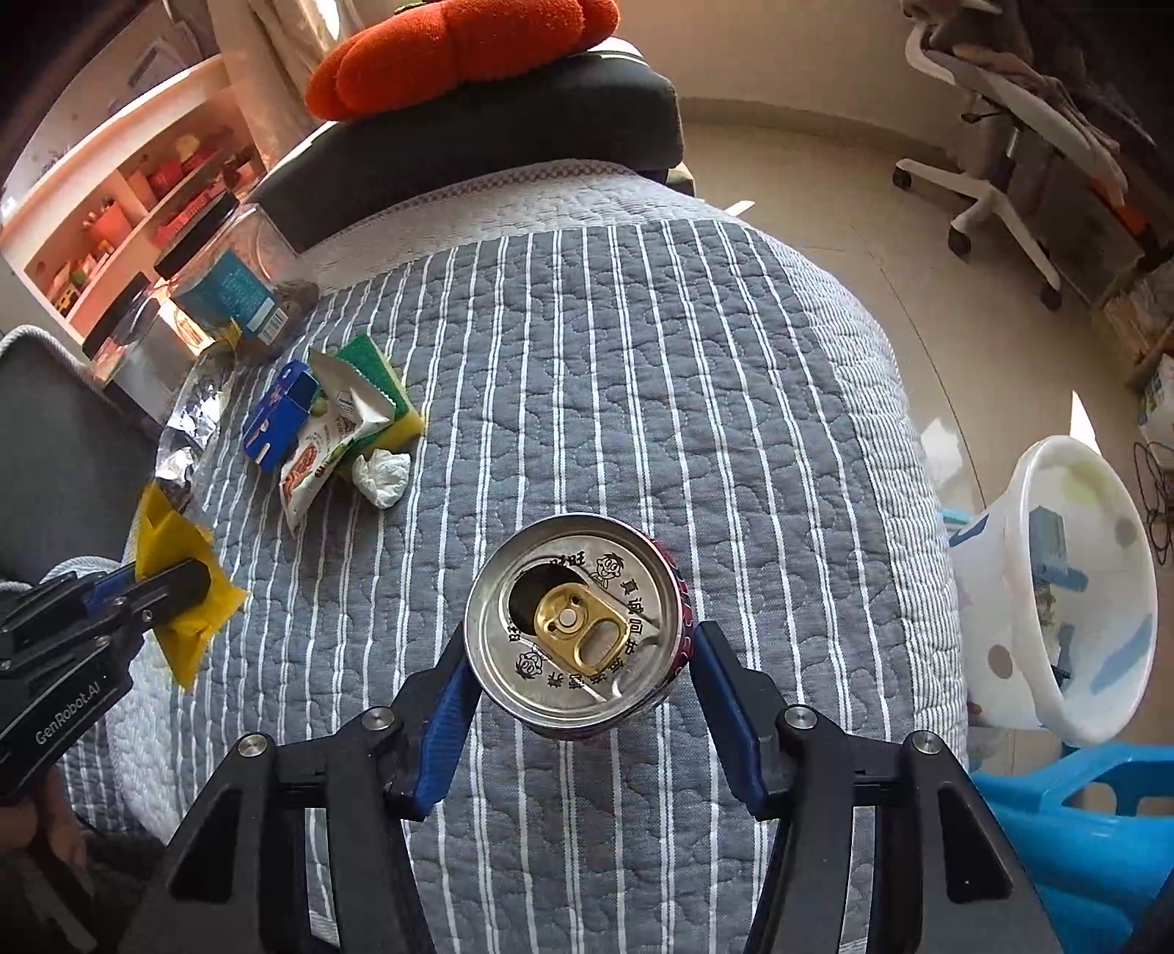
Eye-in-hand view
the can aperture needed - 5.1 cm.
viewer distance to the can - 9.8 cm.
